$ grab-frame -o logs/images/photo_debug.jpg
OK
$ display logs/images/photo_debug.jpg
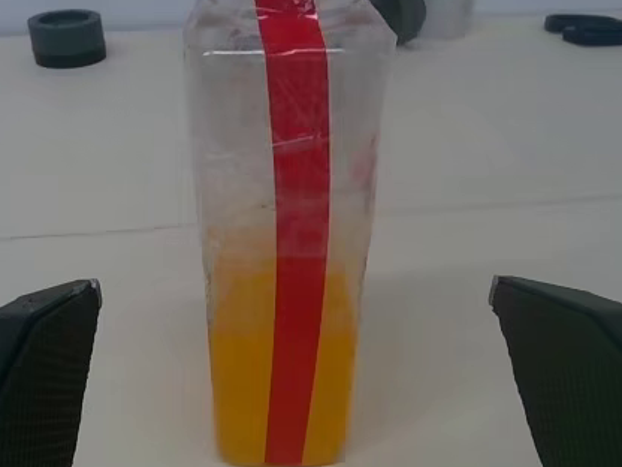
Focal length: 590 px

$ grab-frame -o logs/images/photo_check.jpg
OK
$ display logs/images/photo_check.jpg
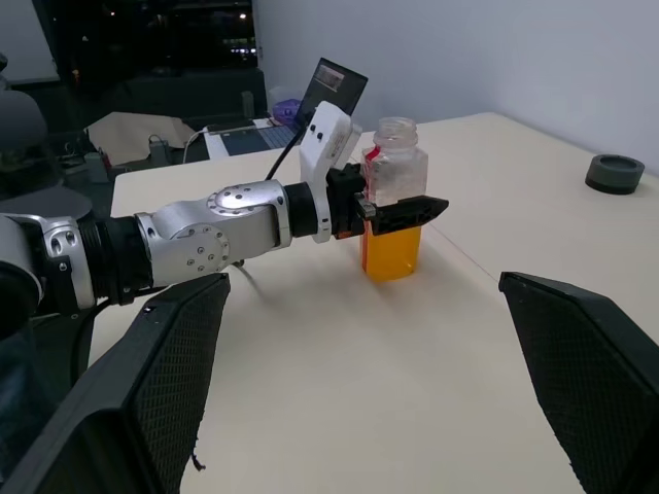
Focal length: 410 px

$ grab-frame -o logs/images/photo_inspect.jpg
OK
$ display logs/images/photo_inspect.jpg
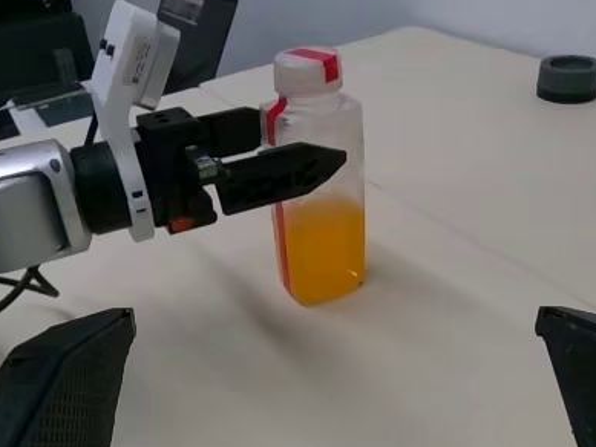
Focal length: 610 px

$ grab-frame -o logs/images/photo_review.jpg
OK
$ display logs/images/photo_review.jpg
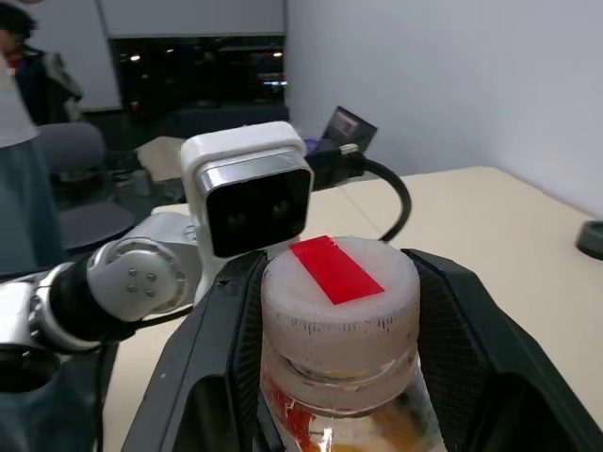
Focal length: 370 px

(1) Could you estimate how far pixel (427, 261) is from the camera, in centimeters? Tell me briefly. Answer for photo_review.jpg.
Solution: About 8.7 centimeters.
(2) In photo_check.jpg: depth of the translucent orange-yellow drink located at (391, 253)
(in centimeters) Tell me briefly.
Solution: 40.6 centimeters from the camera.
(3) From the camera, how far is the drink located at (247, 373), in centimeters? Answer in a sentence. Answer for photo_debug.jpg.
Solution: The camera is 16.0 centimeters from the drink located at (247, 373).
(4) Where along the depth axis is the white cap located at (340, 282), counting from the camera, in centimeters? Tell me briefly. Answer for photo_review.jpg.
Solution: 8.4 centimeters.
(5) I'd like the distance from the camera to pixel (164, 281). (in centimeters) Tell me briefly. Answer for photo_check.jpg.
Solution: About 30.1 centimeters.
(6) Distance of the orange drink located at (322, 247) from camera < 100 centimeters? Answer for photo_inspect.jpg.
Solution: yes
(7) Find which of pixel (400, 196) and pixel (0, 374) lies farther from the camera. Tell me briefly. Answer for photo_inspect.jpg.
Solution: Farther: pixel (400, 196)
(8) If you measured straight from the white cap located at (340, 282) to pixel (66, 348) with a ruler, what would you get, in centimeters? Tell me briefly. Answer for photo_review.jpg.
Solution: approx 24.9 centimeters
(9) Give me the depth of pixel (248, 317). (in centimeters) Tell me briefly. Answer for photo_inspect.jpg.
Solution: Around 39.2 centimeters.
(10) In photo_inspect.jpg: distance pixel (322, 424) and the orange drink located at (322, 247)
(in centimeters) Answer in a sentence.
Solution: I get 11.5 centimeters.
